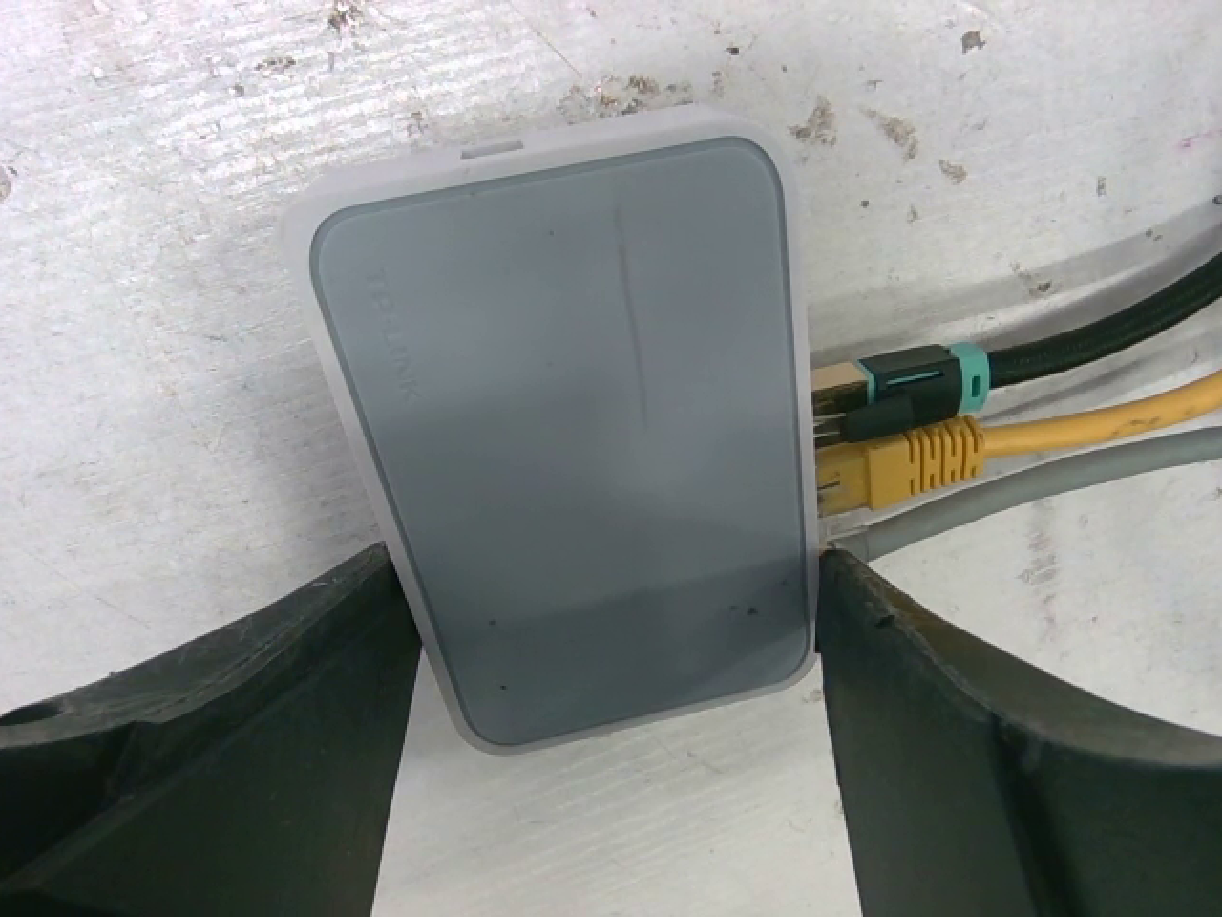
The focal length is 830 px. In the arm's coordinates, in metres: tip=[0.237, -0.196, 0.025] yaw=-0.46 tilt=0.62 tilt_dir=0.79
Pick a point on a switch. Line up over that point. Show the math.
Switch: at (573, 421)
Spot straight below the gripper: (614, 562)
Offset right in the picture ~ -0.009 m
Offset up in the picture ~ 0.031 m
Picture right, in the arm's axes = (cos(yaw), sin(yaw)) = (cos(-0.46), sin(-0.46)) = (0.896, -0.444)
Picture up, in the arm's axes = (-sin(yaw), cos(yaw)) = (0.444, 0.896)
Move = offset right * picture right + offset up * picture up = -0.009 * (0.896, -0.444) + 0.031 * (0.444, 0.896) = (0.006, 0.032) m
New position = tip + move = (0.237, -0.196) + (0.006, 0.032) = (0.243, -0.164) m
Distance to move = sqrt(0.006**2 + 0.032**2) = 0.033 m
Lined up before moving (within 0.02 m)? 0.033 >= 0.02, so no
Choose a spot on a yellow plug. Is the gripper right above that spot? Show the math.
Yellow plug: at (907, 459)
Spot straight below the gripper: (614, 562)
Offset right in the picture ~ 0.051 m
Offset up in the picture ~ 0.019 m
Picture right, in the arm's axes = (cos(yaw), sin(yaw)) = (cos(-0.46), sin(-0.46)) = (0.896, -0.444)
Picture up, in the arm's axes = (-sin(yaw), cos(yaw)) = (0.444, 0.896)
Move = offset right * picture right + offset up * picture up = 0.051 * (0.896, -0.444) + 0.019 * (0.444, 0.896) = (0.054, -0.006) m
New position = tip + move = (0.237, -0.196) + (0.054, -0.006) = (0.291, -0.202) m
Distance to move = sqrt(0.054**2 + (-0.006)**2) = 0.054 m
Lined up (within 0.02 m)? 0.054 >= 0.02, so no
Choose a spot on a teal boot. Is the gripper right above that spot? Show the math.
Teal boot: at (907, 383)
Spot straight below the gripper: (614, 562)
Offset right in the picture ~ 0.048 m
Offset up in the picture ~ 0.033 m
Picture right, in the arm's axes = (cos(yaw), sin(yaw)) = (cos(-0.46), sin(-0.46)) = (0.896, -0.444)
Picture up, in the arm's axes = (-sin(yaw), cos(yaw)) = (0.444, 0.896)
Move = offset right * picture right + offset up * picture up = 0.048 * (0.896, -0.444) + 0.033 * (0.444, 0.896) = (0.058, 0.008) m
New position = tip + move = (0.237, -0.196) + (0.058, 0.008) = (0.295, -0.188) m
Distance to move = sqrt(0.058**2 + 0.008**2) = 0.059 m
Lined up (within 0.02 m)? 0.059 >= 0.02, so no
